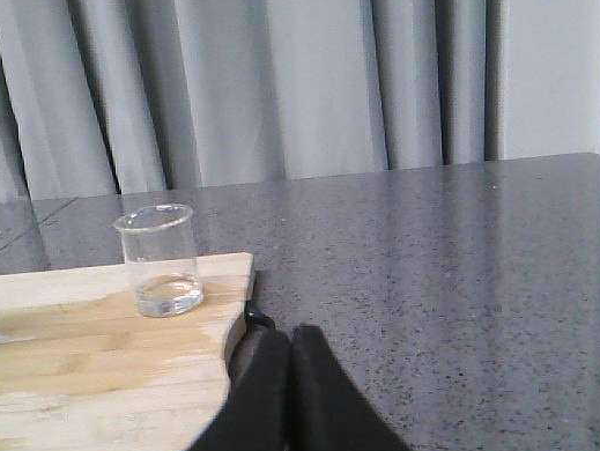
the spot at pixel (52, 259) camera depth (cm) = 53.8
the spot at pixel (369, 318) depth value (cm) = 36.6
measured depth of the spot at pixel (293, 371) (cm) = 9.6
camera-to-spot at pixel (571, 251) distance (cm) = 43.7
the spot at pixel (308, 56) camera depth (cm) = 70.6
